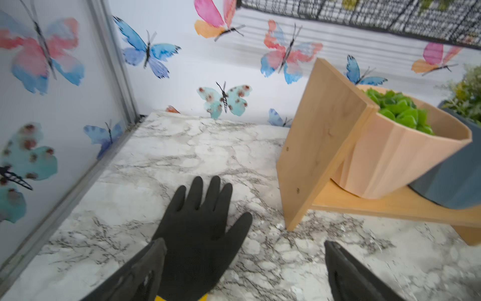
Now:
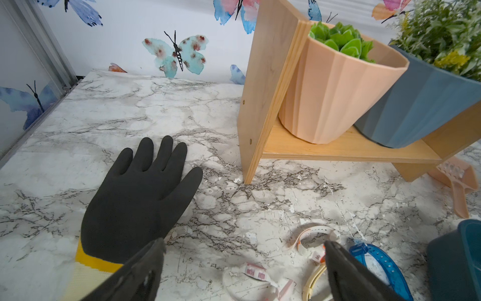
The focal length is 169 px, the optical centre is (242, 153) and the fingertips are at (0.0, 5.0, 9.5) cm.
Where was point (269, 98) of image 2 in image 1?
[326, 159]
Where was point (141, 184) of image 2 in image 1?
[195, 222]
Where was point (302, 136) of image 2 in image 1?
[351, 190]
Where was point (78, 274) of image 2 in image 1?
out of view
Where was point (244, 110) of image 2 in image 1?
[288, 156]
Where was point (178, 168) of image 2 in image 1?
[225, 209]
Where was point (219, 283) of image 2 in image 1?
out of view
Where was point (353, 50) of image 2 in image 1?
[410, 119]
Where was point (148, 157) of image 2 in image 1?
[199, 195]
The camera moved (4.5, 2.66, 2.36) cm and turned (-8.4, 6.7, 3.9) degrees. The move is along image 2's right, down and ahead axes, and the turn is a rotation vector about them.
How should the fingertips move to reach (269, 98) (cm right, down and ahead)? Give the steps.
Match in image 1: (326, 159)
Lens distortion: small
With the camera's turn undone = (326, 159) rotated by (8.4, -6.7, -3.9) degrees = (303, 130)
Disparity in x = 303 - 269 = 34 px
Pixels from centre = 303 - 242 = 61 px
Depth = (focal length × move right - pixels from centre × move ahead) / disparity = (169 × 4.5 - 61 × 2.36) / 34 = (760.5 - 143.96) / 34 = 616.54 / 34 = 18.1 cm
Right of the camera ≈ 2.8 cm
Down from the camera ≈ -5.5 cm
Offset = (right, down, depth) - fingertips = (2.8, -5.5, 18.1) - (0.0, 5.0, 9.5) = (2.8, -10.5, 8.6) cm
Between the fingers? no
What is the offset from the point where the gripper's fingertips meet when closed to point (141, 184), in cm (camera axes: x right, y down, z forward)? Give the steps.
Match in image 1: (195, 222)
Lens distortion: small
With the camera's turn undone = (195, 222) rotated by (8.4, -6.7, -3.9) degrees = (180, 200)
Disparity in x = 180 - 141 = 39 px
Pixels from centre = 180 - 242 = -62 px
Depth = (focal length × move right - pixels from centre × move ahead) / disparity = (169 × 4.5 - (-62) × 2.36) / 39 = (760.5 - (-146.32)) / 39 = 906.82 / 39 = 23.3 cm
Right of the camera ≈ -14.0 cm
Down from the camera ≈ 4.0 cm
Offset = (right, down, depth) - fingertips = (-14.0, 4.0, 23.3) - (0.0, 5.0, 9.5) = (-14.0, -1.0, 13.8) cm
Between the fingers? no
